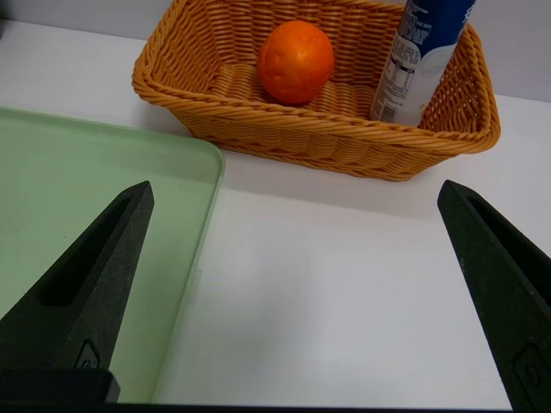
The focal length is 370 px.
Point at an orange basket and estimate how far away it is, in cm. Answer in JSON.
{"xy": [194, 78], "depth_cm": 38.1}
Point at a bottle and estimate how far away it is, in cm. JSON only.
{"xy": [434, 18], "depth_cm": 26.9}
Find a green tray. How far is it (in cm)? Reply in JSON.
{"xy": [41, 167], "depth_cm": 34.3}
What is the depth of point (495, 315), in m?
0.086
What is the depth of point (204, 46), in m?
0.399
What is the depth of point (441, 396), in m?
0.254
